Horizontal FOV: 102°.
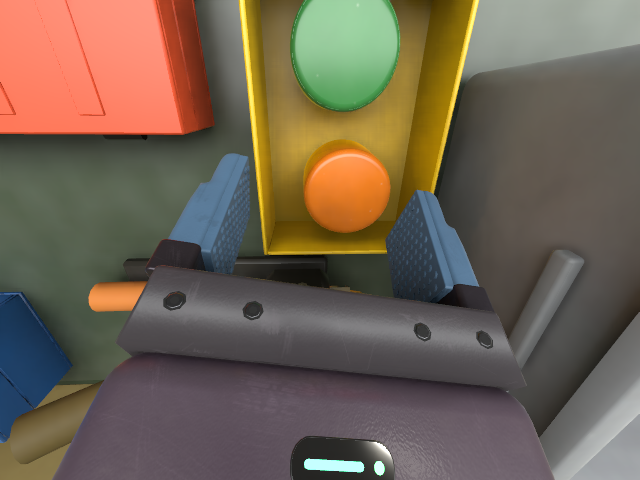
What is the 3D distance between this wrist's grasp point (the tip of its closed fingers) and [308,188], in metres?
0.058

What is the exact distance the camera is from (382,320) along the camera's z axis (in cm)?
6.7

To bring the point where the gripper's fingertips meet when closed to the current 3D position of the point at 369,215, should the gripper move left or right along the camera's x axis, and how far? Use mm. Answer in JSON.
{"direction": "right", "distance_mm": 34}

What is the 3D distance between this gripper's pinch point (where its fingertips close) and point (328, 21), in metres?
0.100

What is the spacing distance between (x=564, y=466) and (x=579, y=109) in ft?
0.513

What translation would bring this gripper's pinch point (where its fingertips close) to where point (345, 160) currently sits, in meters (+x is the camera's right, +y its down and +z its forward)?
(0.014, -0.036, 0.046)

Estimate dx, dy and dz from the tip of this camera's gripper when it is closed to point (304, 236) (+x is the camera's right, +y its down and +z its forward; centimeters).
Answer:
(-1.6, 1.5, 8.7)

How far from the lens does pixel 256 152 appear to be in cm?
16.0

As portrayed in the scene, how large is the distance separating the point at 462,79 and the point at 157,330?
0.247 meters

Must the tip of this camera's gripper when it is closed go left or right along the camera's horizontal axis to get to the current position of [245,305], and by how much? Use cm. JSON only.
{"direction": "left", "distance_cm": 2.1}

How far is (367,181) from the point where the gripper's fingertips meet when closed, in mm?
66

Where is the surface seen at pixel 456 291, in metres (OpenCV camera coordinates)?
(0.045, 0.017, 0.086)

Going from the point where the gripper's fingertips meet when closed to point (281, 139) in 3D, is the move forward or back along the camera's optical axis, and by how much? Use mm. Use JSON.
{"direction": "forward", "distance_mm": 80}

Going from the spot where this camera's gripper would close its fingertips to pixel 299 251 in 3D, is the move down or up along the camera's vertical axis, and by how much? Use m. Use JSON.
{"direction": "down", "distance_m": 0.027}

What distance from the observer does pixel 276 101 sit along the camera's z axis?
0.647 feet

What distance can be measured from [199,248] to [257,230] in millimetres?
176

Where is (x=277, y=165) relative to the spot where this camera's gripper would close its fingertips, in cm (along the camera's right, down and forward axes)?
(-3.9, -4.5, 9.0)

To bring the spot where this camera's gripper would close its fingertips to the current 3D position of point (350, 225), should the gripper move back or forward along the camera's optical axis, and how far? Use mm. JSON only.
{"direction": "forward", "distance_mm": 69}

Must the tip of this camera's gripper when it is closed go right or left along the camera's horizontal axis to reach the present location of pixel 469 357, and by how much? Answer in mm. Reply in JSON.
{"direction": "right", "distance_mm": 34}

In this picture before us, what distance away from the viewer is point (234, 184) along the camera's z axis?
9.8 centimetres
